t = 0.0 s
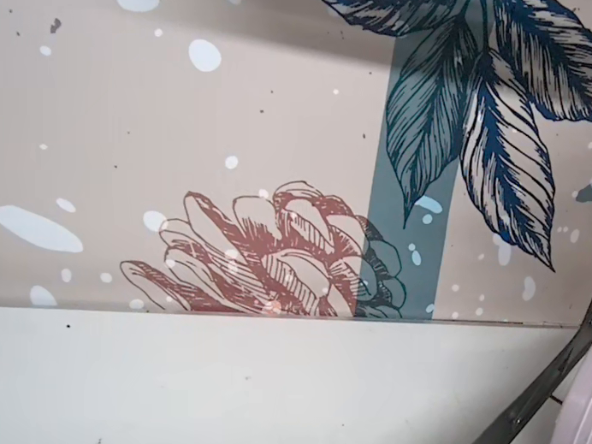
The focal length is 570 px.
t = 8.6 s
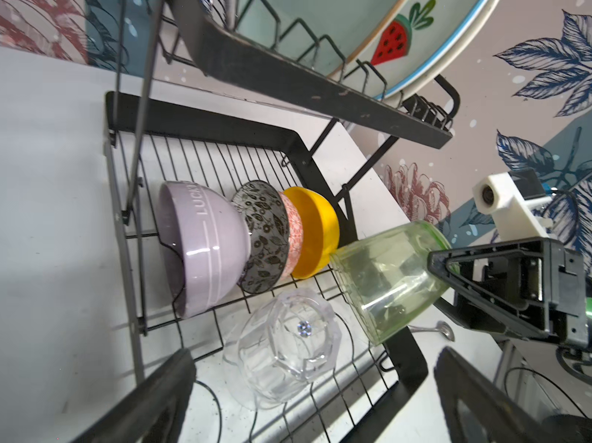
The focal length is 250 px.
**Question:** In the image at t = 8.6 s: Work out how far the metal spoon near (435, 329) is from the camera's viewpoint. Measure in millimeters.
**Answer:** 452 mm

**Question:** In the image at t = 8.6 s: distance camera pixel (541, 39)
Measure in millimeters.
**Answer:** 454 mm

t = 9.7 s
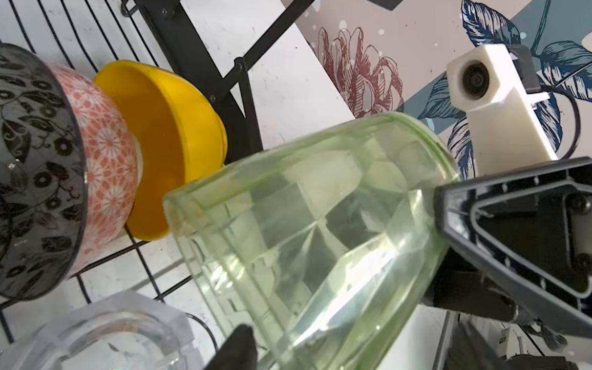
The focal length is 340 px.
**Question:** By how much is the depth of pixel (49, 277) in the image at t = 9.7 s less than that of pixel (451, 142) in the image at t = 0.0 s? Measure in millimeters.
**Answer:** 352 mm

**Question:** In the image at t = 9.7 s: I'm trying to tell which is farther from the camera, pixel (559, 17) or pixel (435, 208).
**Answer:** Pixel (559, 17)

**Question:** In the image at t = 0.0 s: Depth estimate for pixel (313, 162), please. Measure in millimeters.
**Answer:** 553 mm

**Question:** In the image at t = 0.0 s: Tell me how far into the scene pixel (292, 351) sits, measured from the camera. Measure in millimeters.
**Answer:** 519 mm

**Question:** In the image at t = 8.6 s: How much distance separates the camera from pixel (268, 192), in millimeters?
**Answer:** 280 mm

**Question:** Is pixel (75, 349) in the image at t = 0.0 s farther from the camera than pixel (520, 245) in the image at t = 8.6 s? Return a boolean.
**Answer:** True

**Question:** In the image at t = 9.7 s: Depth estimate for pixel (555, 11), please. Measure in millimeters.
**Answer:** 440 mm

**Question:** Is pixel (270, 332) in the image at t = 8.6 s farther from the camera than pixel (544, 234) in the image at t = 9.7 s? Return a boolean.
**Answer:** True

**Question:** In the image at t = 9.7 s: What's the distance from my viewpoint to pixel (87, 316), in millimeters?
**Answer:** 149 mm

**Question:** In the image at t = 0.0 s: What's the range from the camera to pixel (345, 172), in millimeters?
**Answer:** 559 mm

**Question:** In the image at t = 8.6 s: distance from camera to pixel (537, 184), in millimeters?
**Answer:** 216 mm

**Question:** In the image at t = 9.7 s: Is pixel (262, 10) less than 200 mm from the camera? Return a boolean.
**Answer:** False

